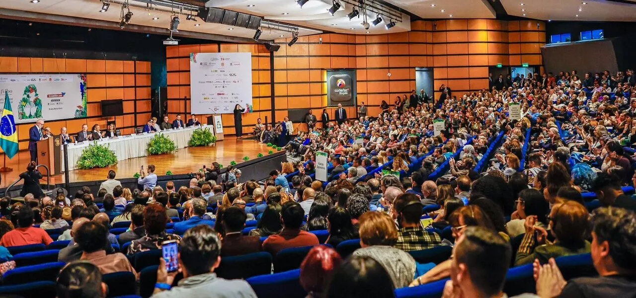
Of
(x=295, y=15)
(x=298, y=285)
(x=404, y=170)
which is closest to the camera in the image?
(x=298, y=285)

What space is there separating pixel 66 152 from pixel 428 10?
1306 cm

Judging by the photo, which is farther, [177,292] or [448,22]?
[448,22]

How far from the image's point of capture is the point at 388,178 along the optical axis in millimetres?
6730

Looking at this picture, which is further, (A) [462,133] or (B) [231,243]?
(A) [462,133]

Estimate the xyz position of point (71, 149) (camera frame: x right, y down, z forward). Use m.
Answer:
(-5.25, 0.01, 12.72)

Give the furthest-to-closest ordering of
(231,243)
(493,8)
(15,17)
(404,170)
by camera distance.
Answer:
(493,8), (15,17), (404,170), (231,243)

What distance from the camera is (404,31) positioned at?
22156mm

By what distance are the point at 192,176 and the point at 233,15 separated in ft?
14.6

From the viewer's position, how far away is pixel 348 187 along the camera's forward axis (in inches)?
249

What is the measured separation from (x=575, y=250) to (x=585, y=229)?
110 mm

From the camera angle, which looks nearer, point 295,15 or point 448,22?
point 295,15

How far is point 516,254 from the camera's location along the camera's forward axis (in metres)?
3.04

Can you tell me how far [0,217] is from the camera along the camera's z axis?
21.2 feet

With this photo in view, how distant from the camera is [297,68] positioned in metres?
21.3

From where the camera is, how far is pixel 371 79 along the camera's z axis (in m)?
22.4

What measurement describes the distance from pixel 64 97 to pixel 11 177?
4.94m

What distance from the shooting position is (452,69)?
22781 mm

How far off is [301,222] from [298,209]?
0.30ft

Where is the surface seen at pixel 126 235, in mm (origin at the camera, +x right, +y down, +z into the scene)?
(-1435, 649, 4473)

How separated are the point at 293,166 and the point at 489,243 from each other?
10240 millimetres

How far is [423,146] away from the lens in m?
10.8

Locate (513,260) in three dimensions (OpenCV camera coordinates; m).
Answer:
(1.05, 0.60, 3.21)
